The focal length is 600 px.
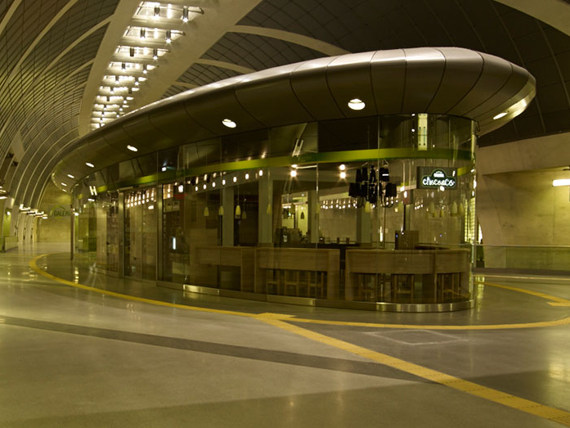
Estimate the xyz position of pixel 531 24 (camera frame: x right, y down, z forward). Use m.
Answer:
(9.08, -7.02, 24.70)

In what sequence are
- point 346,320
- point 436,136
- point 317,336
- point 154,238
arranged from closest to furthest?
1. point 317,336
2. point 346,320
3. point 436,136
4. point 154,238

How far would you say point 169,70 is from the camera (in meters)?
36.3

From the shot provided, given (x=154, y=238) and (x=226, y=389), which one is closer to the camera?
(x=226, y=389)

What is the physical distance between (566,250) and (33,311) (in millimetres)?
23710

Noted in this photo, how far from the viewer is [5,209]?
49.7 meters

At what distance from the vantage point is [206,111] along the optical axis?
1472 centimetres

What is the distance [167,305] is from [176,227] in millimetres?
4823

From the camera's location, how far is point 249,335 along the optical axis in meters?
9.04

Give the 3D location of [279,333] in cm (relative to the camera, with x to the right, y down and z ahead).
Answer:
(-11, 187, 934)

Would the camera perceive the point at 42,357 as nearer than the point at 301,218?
Yes

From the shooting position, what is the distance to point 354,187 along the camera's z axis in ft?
43.8

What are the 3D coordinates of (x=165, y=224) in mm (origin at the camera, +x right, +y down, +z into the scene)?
(-3647, 330, 18011)

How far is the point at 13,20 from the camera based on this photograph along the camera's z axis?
18.0 metres

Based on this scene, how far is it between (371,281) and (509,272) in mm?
17891

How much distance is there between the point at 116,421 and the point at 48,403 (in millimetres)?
882

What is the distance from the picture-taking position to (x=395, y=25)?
28336 millimetres

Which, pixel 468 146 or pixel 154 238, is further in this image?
pixel 154 238

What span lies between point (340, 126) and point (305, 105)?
96 cm

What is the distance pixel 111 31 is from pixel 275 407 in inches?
1089

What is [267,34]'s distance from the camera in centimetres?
3247

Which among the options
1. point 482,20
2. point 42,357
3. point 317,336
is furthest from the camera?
point 482,20

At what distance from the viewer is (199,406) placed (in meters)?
5.17
